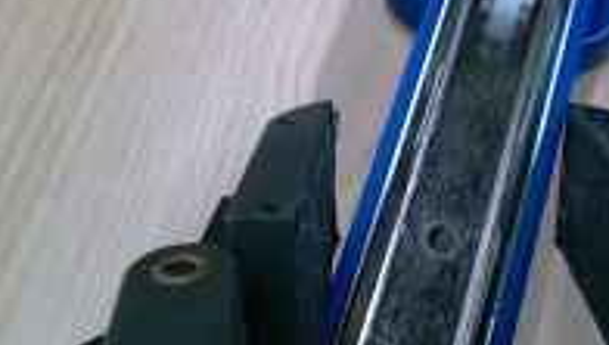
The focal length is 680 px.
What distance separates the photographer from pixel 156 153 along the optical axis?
0.451 ft

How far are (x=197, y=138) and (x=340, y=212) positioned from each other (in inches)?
1.42

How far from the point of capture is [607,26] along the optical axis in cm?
12.5

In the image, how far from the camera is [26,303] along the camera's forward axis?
5.16 inches

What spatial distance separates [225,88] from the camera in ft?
0.46

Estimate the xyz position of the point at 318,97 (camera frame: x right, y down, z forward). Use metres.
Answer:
(0.003, -0.015, 0.138)

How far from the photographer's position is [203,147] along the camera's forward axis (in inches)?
5.38

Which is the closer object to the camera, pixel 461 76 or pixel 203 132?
pixel 461 76

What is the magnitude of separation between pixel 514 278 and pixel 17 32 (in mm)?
115

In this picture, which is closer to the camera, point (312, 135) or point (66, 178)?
point (312, 135)

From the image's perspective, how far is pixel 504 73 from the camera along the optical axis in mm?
100

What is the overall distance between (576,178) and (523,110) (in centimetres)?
1.4

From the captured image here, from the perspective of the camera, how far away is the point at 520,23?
0.10 m

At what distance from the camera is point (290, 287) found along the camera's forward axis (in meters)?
0.08

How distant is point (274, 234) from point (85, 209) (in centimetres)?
7.2

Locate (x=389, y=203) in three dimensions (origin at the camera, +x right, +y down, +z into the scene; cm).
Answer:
(1.3, 0.4, 9.7)

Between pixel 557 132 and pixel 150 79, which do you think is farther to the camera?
pixel 150 79

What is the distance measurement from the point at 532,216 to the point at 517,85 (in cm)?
2.0

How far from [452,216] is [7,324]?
8.5cm

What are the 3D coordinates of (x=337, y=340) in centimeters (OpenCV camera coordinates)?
(0.5, 2.2, 9.1)

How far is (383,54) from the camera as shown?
13.9 centimetres
